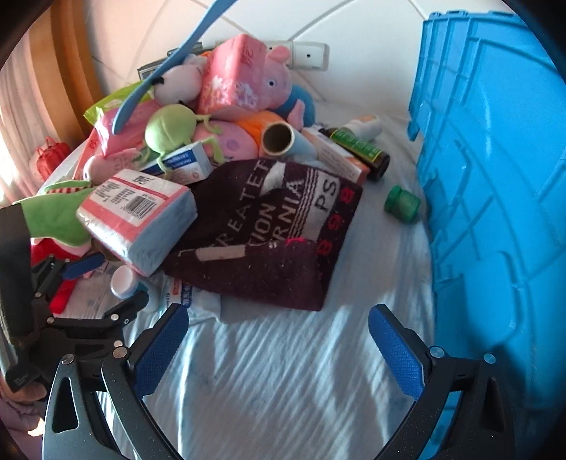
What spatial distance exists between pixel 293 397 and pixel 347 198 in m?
0.21

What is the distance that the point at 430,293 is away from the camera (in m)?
0.22

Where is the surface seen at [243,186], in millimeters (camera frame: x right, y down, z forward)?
(-38, -60, 230)

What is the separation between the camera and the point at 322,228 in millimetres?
224

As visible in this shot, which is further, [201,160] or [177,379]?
[201,160]

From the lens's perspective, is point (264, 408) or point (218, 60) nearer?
point (264, 408)

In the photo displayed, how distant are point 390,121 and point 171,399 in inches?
27.81

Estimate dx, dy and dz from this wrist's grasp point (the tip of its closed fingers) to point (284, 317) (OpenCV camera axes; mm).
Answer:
(5, 41, 85)

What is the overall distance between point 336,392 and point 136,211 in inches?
9.79

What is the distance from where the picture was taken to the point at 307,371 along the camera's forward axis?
0.597 feet

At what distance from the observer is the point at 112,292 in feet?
0.73

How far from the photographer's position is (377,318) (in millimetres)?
96

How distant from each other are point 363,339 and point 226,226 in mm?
189

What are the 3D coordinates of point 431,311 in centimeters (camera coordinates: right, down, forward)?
(18.2, 8.4, 20.4)

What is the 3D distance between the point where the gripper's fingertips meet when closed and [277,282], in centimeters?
6.0

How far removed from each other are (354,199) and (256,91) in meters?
0.18

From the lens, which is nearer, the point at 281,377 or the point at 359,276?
the point at 281,377

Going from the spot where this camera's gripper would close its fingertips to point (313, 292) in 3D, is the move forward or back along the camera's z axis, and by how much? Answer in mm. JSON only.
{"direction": "forward", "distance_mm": 62}

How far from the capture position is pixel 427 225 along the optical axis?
0.28 m

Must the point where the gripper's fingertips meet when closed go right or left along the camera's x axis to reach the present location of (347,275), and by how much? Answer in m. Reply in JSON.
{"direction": "right", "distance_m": 0.077}

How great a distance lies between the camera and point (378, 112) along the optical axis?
1.568ft

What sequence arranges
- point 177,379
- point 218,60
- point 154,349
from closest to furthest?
point 154,349 → point 177,379 → point 218,60

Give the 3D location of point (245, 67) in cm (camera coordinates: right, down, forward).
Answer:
(-4.1, -21.7, 20.6)

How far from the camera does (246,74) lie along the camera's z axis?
211mm

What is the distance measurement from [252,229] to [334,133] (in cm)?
23.2

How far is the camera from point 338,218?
22.8cm

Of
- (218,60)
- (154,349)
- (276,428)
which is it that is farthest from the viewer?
(218,60)
